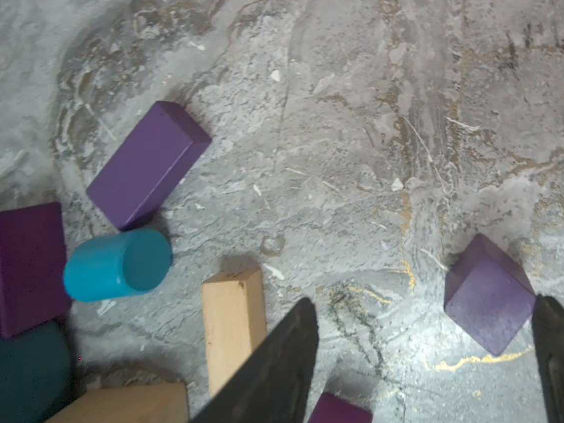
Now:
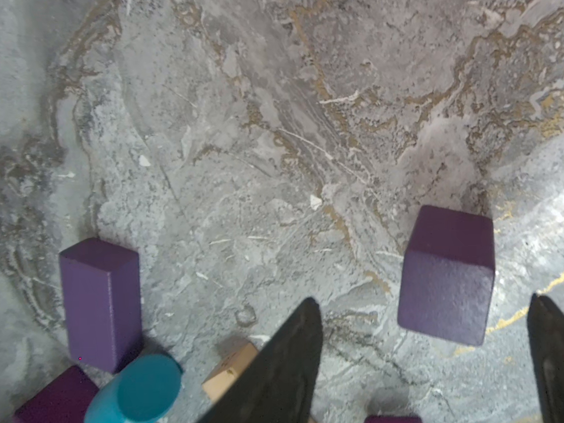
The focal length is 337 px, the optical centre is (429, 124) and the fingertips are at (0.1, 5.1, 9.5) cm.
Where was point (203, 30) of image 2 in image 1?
[393, 21]
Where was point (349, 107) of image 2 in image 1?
[466, 134]
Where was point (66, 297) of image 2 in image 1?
[126, 140]
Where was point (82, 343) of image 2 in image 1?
[109, 188]
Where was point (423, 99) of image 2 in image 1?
[521, 159]
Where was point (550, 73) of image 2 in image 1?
out of view
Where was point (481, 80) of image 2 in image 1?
out of view
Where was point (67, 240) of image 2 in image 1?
[152, 93]
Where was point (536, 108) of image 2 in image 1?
out of view
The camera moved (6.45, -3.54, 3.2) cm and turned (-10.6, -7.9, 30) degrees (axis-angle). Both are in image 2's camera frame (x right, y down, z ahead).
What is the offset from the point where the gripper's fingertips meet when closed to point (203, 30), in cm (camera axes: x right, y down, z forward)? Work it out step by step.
In image 1: (393, 21)
Lens distortion: small
With the camera's turn undone = (393, 21) rotated by (10.6, 7.9, -30) degrees = (371, -24)
Disparity in x = 371 - 203 = 168 px
Pixels from centre = 371 - 429 = -58 px
Depth = (focal length * move right - pixels from centre * move ahead) / disparity = (337 * 6.45 - (-58) * 3.2) / 168 = (2173.65 - (-185.6)) / 168 = 2359.25 / 168 = 14.0 cm
Right of the camera ≈ -9.3 cm
Down from the camera ≈ -3.7 cm
From the fingertips = (right, down, depth) - fingertips = (-9.3, -3.7, 14.0) - (0.1, 5.1, 9.5) = (-9.4, -8.8, 4.5) cm
Between the fingers? no
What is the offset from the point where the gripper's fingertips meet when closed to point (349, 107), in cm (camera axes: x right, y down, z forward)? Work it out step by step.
In image 1: (466, 134)
Lens distortion: small
With the camera's turn undone = (466, 134) rotated by (10.6, 7.9, -30) degrees = (497, 40)
Disparity in x = 497 - 349 = 148 px
Pixels from centre = 497 - 429 = 68 px
Depth = (focal length * move right - pixels from centre * move ahead) / disparity = (337 * 6.45 - 68 * 3.2) / 148 = (2173.65 - 217.6) / 148 = 1956.05 / 148 = 13.2 cm
Right of the camera = (x - centre x) * depth / focal length = (349 - 429) * 13.2 / 337 = -3.1 cm
Down from the camera = (y - centre y) * depth / focal length = (107 - 124) * 13.2 / 337 = -0.7 cm
From the fingertips = (right, down, depth) - fingertips = (-3.1, -0.7, 13.2) - (0.1, 5.1, 9.5) = (-3.2, -5.8, 3.7) cm
Between the fingers? no
